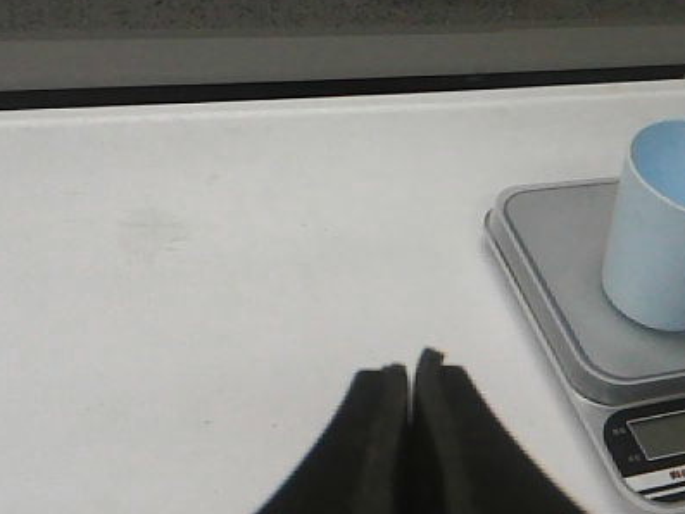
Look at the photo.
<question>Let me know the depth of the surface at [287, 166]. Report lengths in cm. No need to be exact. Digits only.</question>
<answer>55</answer>
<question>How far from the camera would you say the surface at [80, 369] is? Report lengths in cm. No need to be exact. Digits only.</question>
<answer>42</answer>
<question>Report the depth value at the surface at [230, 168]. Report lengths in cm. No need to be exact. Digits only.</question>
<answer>54</answer>
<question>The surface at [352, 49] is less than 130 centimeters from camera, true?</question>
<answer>yep</answer>
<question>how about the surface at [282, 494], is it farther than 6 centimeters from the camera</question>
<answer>yep</answer>
